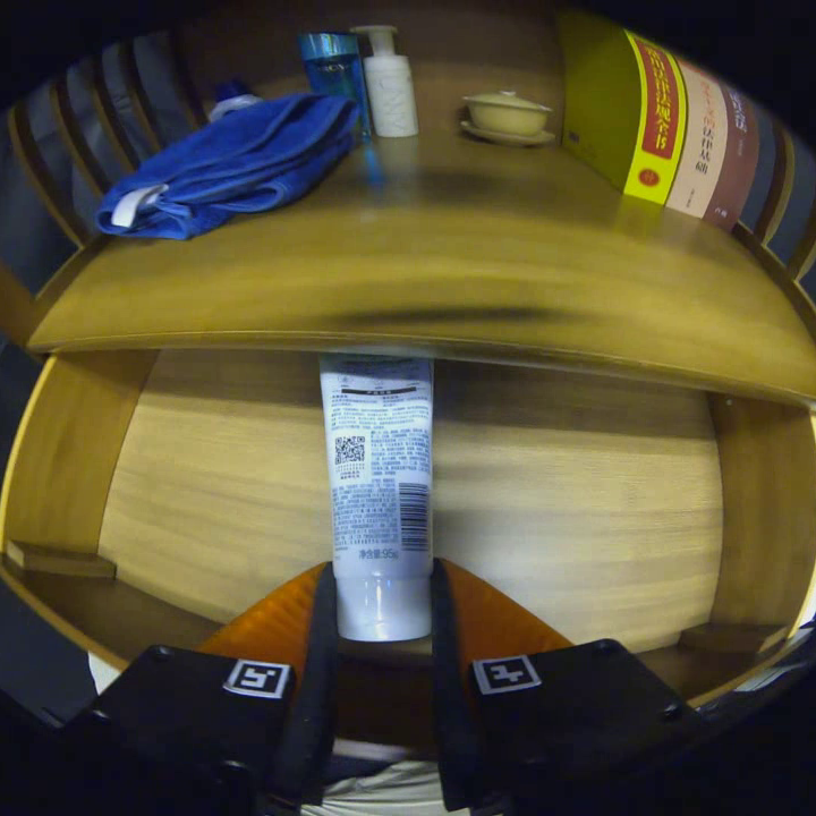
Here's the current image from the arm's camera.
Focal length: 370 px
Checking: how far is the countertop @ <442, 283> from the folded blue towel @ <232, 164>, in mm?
158 millimeters

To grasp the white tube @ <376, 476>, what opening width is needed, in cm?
3.7 centimeters

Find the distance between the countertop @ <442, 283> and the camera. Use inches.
5.7 inches

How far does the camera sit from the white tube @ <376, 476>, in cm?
13.5 centimeters

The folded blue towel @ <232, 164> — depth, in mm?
153 millimeters

